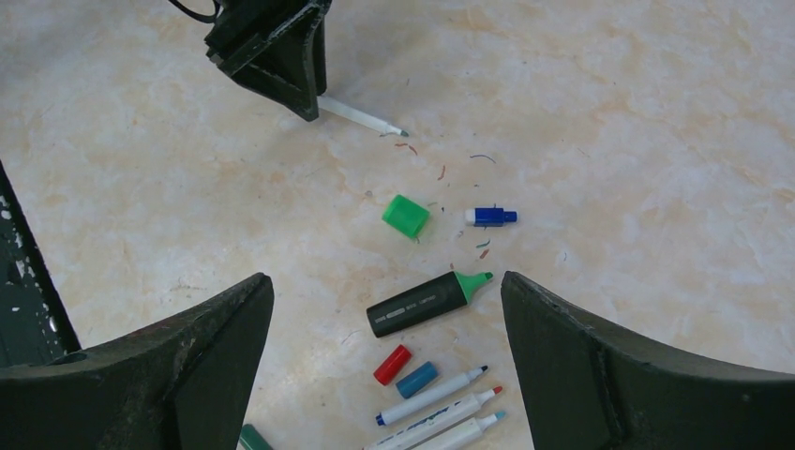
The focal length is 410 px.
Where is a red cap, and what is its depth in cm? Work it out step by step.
Pixel: (384, 374)
Edges: (378, 381), (407, 349)
Span in the image = sqrt((407 - 378)^2 + (381 - 349)^2) = 43 px
Real span: about 3.1 cm
Distance from the camera = focal length * real span / span in the image = 410 * 3.1 / 43 = 29.6 cm
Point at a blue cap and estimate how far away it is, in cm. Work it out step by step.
Pixel: (421, 377)
Edges: (399, 392), (434, 368)
Span in the image = sqrt((434 - 399)^2 + (392 - 368)^2) = 42 px
Real span: about 3.1 cm
Distance from the camera = focal length * real span / span in the image = 410 * 3.1 / 42 = 30.3 cm
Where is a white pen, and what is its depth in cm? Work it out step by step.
Pixel: (459, 382)
Edges: (377, 421), (485, 370)
Span in the image = sqrt((485 - 377)^2 + (421 - 370)^2) = 119 px
Real span: about 8.5 cm
Distance from the camera = focal length * real span / span in the image = 410 * 8.5 / 119 = 29.3 cm
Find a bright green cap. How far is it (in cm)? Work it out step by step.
Pixel: (407, 216)
Edges: (388, 205), (422, 226)
Span in the image = sqrt((422 - 388)^2 + (226 - 205)^2) = 40 px
Real span: about 3.3 cm
Distance from the camera = focal length * real span / span in the image = 410 * 3.3 / 40 = 33.8 cm
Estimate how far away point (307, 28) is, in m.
0.266
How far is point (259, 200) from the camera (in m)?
0.356
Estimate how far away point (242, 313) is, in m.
0.117
